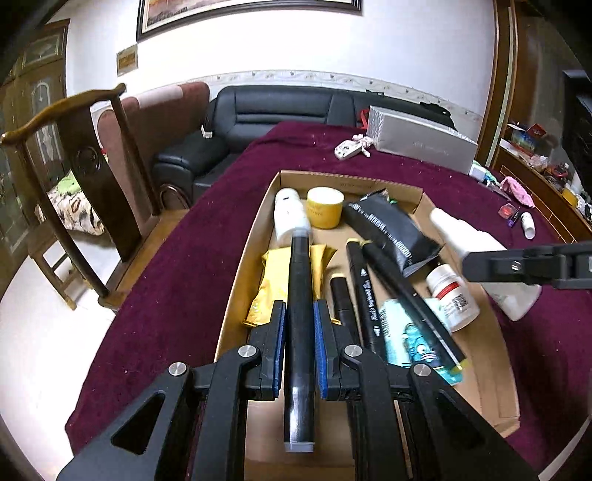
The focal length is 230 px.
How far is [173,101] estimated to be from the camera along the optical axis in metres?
0.974

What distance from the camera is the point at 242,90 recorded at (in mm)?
1217

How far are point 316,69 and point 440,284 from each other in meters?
1.686

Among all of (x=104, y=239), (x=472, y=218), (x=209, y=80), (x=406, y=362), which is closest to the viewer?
(x=406, y=362)

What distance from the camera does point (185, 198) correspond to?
1101mm

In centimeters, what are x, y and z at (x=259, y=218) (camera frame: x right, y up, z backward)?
(-3.3, 2.8, -19.8)

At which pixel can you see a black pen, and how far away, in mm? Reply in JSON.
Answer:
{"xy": [299, 296], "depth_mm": 114}

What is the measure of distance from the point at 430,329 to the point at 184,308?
17.6 cm

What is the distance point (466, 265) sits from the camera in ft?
0.348

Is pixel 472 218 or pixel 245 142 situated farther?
pixel 245 142

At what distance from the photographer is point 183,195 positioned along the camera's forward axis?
1.092 m

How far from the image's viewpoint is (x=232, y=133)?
4.194ft

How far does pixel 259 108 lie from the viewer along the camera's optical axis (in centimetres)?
124.0

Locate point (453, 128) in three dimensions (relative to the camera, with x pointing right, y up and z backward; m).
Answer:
(1.157, 0.899, -1.189)

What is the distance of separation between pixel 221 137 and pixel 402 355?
59.69 inches

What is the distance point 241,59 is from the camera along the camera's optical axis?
1182mm

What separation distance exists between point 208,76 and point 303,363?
1.942 meters

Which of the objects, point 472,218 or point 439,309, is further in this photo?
point 472,218
